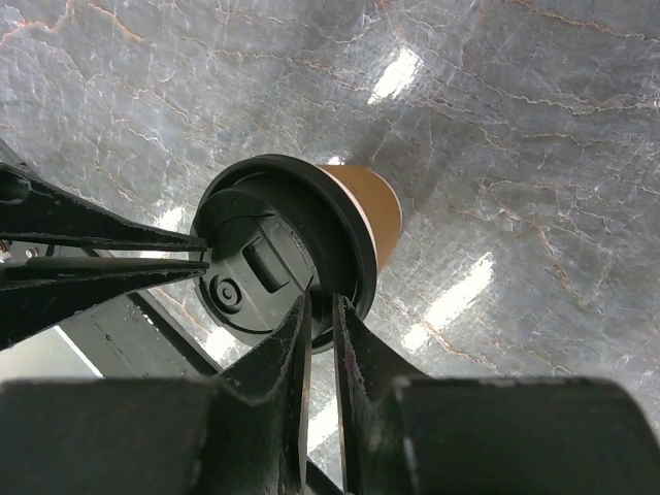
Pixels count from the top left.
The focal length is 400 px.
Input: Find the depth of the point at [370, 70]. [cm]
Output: The point at [370, 70] appears at a camera distance of 22.5 centimetres.
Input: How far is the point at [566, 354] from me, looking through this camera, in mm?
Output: The point at [566, 354] lies at roughly 222 millimetres from the camera.
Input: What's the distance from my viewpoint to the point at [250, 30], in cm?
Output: Looking through the camera, the point at [250, 30] is about 24.9 centimetres away.
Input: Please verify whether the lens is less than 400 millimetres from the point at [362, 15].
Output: yep
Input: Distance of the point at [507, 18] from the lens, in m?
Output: In this image, the depth of the point at [507, 18] is roughly 0.191 metres.
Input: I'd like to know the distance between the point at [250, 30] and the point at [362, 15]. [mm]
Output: The point at [362, 15] lies at a distance from the point at [250, 30] of about 74 millimetres.
